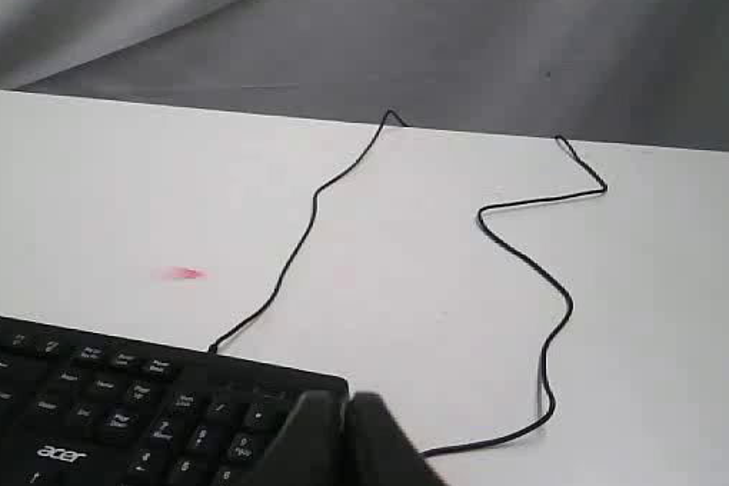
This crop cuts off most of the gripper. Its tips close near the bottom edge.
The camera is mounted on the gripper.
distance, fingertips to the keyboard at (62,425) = 24.5 centimeters.
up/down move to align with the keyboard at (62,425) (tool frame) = 10.2 centimeters down.
